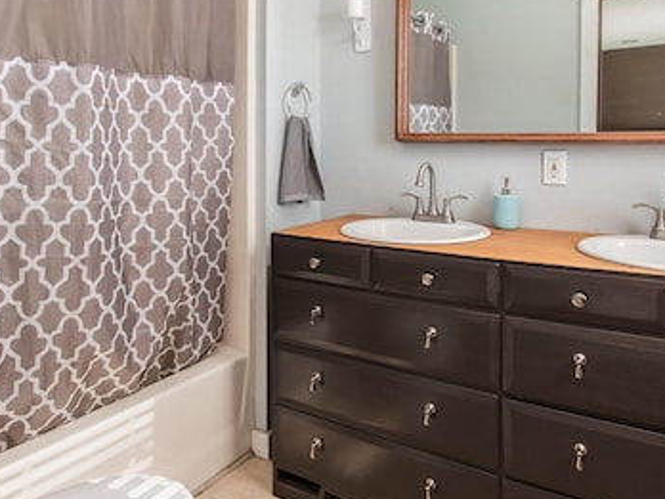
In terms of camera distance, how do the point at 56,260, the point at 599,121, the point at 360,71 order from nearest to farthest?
the point at 56,260 < the point at 599,121 < the point at 360,71

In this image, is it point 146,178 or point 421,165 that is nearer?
point 146,178

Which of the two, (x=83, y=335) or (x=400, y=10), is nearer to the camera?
(x=83, y=335)

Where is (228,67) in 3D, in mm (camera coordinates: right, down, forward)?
(-360, -615, 2229)

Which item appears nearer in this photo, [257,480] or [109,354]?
[109,354]

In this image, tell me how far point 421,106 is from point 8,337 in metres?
1.55

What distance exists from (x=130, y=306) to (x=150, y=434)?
41 cm

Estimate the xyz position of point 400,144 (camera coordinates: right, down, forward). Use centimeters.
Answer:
(25, -38, 239)

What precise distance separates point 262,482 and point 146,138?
125 cm

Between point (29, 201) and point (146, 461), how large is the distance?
87cm

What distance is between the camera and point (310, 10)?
251cm

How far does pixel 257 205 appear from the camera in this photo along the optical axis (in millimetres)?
2343

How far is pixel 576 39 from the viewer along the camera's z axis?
6.67 feet

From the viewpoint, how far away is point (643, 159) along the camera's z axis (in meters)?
1.94

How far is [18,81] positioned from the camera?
157cm

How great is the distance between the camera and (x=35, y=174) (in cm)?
163

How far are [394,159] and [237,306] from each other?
0.80 meters

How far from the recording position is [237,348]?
236cm

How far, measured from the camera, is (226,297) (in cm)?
238

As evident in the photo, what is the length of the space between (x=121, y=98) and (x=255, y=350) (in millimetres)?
1013

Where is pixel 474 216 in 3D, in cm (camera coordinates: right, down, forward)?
(49, -11, 224)

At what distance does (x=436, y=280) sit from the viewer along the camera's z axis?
5.64ft

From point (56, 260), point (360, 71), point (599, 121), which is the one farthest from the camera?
point (360, 71)
